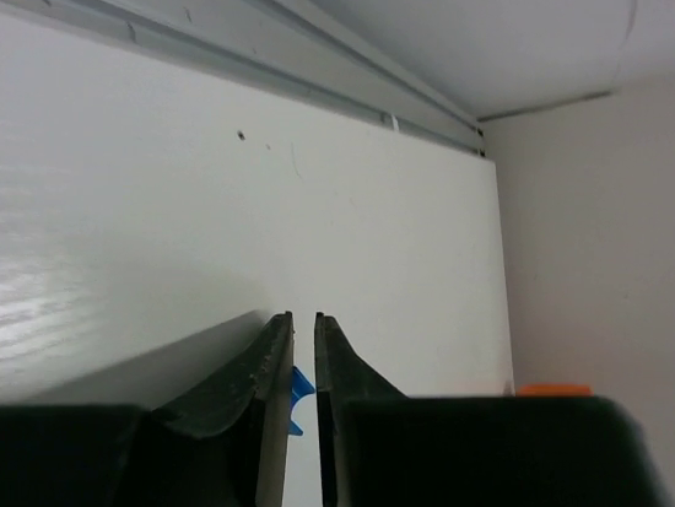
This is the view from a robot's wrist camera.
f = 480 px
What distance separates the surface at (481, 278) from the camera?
That's 0.509 m.
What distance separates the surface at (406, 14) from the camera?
That's 0.301 m.
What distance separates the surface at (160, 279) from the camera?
That's 0.109 m.
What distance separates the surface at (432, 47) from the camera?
That's 0.367 m.
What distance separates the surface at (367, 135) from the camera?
That's 0.237 m.
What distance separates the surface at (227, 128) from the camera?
That's 0.134 m.
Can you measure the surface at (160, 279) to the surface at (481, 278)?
~0.444 m
